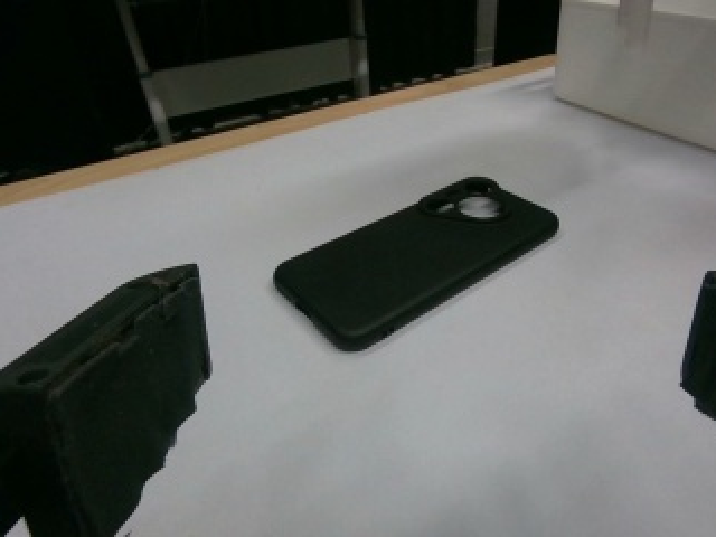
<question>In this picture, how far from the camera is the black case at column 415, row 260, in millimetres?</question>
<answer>I'd estimate 261 millimetres.</answer>
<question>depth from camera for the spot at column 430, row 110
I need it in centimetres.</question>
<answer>Approximately 47.8 centimetres.</answer>
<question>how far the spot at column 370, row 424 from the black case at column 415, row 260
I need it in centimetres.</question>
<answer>About 9.9 centimetres apart.</answer>
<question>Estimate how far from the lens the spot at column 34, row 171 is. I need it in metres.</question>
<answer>About 1.717 metres from the camera.</answer>
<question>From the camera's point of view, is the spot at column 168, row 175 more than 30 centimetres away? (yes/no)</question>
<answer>Yes</answer>
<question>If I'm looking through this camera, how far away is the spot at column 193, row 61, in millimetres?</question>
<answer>1648 millimetres, roughly.</answer>
